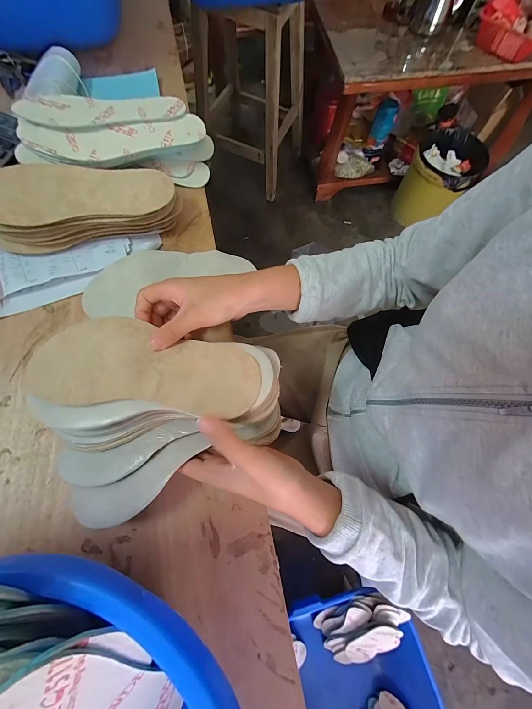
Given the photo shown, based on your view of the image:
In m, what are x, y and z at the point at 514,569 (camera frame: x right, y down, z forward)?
(0.176, 0.153, 0.189)

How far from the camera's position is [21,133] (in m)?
0.36

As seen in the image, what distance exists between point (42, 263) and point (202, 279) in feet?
0.83

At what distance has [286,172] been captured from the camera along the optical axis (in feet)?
4.12

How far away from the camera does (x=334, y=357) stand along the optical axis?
46.3cm

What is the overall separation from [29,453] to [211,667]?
29.8cm

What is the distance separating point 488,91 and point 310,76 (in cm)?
74.8

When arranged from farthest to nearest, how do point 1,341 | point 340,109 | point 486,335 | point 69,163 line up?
point 340,109, point 69,163, point 1,341, point 486,335

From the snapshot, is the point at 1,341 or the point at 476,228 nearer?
the point at 476,228

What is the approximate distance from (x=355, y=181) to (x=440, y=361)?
1.26m

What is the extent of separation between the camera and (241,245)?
47.48 inches

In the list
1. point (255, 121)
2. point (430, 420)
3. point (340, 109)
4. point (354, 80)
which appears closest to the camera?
point (430, 420)

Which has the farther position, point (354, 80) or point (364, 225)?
point (364, 225)

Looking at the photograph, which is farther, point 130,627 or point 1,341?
point 1,341

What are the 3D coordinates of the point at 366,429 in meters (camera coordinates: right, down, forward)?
(0.141, 0.106, 0.373)

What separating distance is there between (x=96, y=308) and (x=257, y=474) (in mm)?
303

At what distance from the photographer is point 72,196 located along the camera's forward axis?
1.149ft

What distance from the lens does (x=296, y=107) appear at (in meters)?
1.11

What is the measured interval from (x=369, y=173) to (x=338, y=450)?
125.0 cm

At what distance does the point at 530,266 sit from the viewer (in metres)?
0.19

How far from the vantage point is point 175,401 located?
0.24 m

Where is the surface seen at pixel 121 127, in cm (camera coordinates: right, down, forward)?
(-20.5, -32.1, 37.7)

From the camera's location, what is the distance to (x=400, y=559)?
0.24 metres
